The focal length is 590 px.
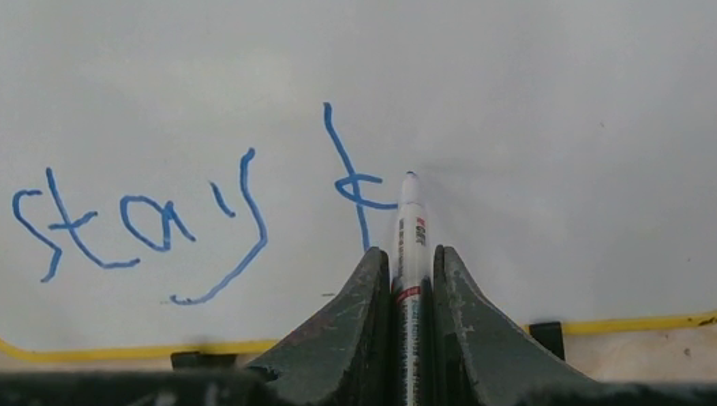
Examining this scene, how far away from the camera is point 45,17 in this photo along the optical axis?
222mm

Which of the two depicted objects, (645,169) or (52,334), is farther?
(52,334)

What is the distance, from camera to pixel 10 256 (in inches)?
11.10

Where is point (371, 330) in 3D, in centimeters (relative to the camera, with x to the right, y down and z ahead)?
(0.2, 2.0, 9.5)

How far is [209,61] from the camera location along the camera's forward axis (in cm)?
21.8

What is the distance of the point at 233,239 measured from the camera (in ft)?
0.833

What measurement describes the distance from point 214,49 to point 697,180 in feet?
0.589

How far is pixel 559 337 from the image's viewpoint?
0.782 ft

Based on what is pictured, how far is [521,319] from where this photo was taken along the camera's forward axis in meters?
0.242

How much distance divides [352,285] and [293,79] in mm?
118

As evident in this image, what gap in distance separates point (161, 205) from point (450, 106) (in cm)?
12.7

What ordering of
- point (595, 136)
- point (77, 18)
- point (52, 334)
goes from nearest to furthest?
point (595, 136) → point (77, 18) → point (52, 334)

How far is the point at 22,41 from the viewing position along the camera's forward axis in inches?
9.02

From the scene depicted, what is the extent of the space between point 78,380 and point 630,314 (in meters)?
0.234

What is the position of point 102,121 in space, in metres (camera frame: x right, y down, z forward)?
(-0.098, -0.032, 0.239)

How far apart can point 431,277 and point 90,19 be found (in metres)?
0.164

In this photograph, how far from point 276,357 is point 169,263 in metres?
0.196

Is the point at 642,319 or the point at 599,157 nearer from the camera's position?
the point at 599,157

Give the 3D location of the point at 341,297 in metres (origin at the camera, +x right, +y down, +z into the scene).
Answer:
(-0.003, 0.017, 0.109)

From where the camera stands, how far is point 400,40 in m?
0.199

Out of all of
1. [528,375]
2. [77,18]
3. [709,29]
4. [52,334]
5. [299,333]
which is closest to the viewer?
[528,375]

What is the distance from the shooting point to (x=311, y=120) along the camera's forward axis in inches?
8.69

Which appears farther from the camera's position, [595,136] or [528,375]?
[595,136]
